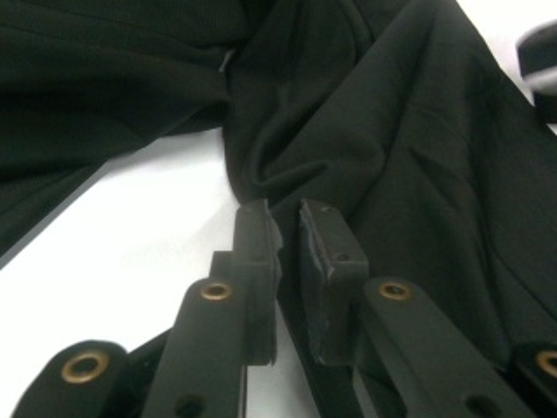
I'm checking: pixel (6, 335) further than 8.1 centimeters from the camera?
yes
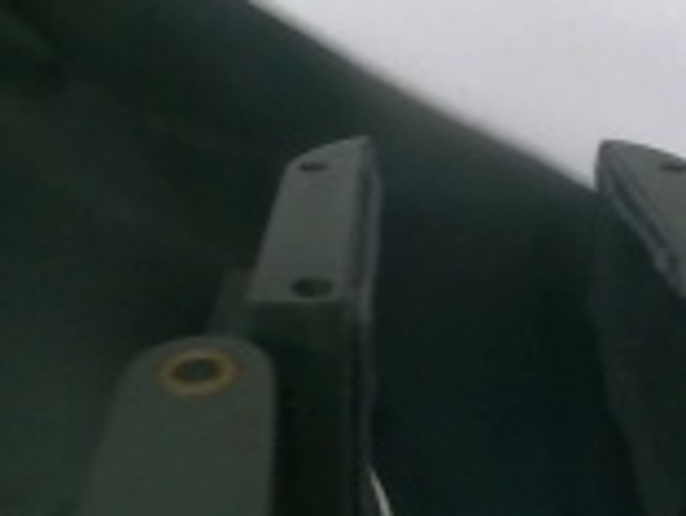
I'm checking: pixel (259, 10) further than 6 centimeters from the camera?
yes
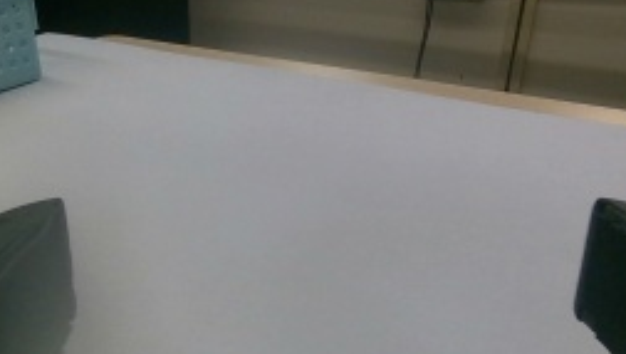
I'm checking: pixel (164, 33) further than 330 centimeters from the camera?
no
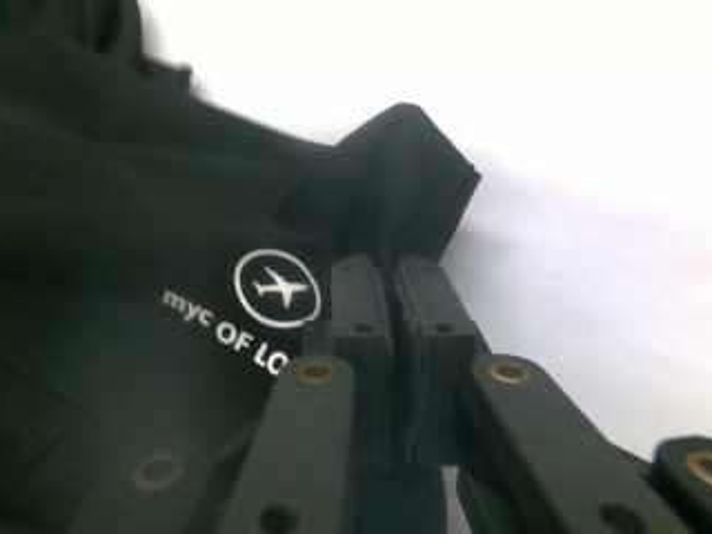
I'm checking: pixel (285, 305) further than 20 centimeters from the camera?
no
